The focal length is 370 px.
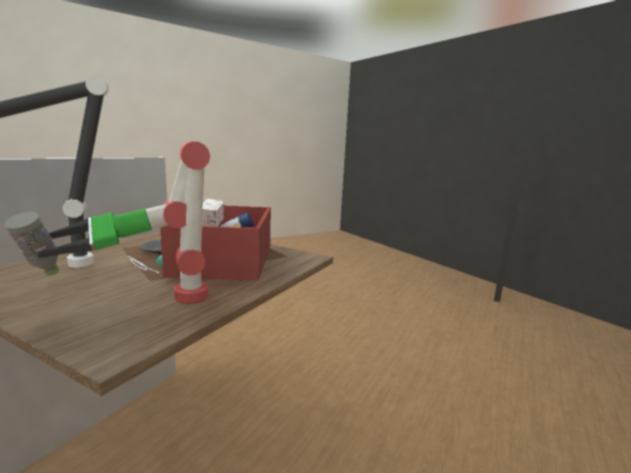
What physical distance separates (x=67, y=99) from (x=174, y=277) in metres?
0.623

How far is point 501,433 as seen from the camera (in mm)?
1796

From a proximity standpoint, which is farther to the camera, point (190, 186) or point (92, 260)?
point (92, 260)

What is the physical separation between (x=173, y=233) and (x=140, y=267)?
0.214 metres

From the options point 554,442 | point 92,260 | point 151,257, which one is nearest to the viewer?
point 92,260

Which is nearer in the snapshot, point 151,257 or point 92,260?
point 92,260

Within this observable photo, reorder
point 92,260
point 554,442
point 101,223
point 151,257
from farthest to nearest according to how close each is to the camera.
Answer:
point 554,442 → point 151,257 → point 92,260 → point 101,223

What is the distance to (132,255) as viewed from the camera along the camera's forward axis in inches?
53.32

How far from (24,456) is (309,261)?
139.2 cm

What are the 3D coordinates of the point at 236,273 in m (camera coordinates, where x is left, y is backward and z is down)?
(0.251, -1.161, 0.117)

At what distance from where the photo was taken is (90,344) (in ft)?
2.548

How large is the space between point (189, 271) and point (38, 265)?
33.2 cm

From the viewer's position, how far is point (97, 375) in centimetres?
67.7

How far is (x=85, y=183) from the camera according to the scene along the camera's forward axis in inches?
46.35

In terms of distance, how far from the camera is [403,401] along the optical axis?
1986 millimetres

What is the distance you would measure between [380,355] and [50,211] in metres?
1.964

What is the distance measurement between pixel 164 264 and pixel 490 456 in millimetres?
1630

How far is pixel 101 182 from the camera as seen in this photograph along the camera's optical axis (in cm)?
157.2

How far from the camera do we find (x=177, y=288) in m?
1.000

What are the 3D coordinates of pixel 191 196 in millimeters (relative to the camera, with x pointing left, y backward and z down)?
(316, -938, -102)

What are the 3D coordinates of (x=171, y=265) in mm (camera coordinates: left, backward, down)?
(451, -1150, 91)

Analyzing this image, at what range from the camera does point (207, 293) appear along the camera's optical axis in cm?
102.1

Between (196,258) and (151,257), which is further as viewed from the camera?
(151,257)
